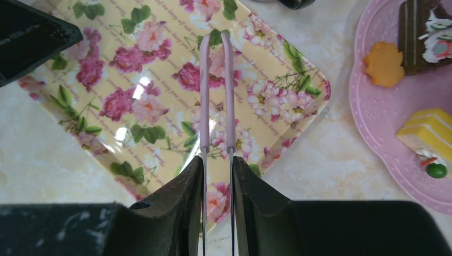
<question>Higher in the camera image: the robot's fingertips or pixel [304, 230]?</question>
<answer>The robot's fingertips are higher in the camera image.</answer>
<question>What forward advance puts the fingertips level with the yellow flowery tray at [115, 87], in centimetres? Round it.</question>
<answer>11 cm forward.</answer>
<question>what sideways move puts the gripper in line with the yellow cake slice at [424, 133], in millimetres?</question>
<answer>That's 177 mm to the right.</answer>
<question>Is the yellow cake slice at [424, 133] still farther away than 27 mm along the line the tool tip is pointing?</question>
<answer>yep</answer>
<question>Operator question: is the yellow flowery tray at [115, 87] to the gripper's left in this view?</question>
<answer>yep</answer>
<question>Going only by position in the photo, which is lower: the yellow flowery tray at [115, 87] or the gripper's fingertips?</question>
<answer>The gripper's fingertips are lower in the photo.</answer>
